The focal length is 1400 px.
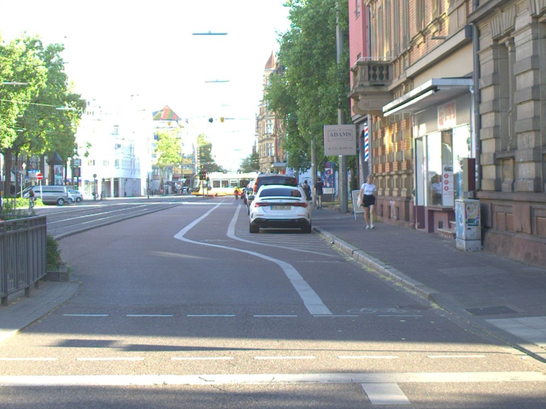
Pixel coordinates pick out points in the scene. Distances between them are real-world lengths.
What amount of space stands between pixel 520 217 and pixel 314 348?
47.5 feet

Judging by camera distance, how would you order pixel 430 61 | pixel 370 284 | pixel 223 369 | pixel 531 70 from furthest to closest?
pixel 430 61
pixel 531 70
pixel 370 284
pixel 223 369

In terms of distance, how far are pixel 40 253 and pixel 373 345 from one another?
662cm

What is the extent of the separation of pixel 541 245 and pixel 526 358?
1193 cm

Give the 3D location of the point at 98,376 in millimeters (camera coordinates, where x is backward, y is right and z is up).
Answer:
(-10659, -1327, -1298)

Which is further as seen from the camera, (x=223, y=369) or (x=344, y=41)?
(x=344, y=41)

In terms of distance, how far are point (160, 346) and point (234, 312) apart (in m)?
3.72

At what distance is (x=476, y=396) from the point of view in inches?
372

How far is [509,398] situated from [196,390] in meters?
2.16

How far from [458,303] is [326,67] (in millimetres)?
52052

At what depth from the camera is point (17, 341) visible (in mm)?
12923

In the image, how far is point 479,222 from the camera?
27.7 meters

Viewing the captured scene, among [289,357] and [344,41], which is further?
[344,41]

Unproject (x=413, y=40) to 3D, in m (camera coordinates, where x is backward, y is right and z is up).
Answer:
(-42.99, 4.31, 5.01)

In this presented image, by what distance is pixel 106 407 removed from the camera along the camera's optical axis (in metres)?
9.15

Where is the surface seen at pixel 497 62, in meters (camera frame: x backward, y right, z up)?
(-28.11, 4.51, 2.83)

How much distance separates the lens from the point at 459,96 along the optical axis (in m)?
33.0

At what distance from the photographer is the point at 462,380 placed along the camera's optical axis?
10.2 m

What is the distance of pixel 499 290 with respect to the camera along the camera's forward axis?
720 inches

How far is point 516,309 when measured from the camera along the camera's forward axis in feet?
53.5

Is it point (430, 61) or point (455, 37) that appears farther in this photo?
point (430, 61)

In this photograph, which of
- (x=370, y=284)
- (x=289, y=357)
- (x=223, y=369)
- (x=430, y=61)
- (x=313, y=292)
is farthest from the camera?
(x=430, y=61)

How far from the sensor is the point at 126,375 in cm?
1062
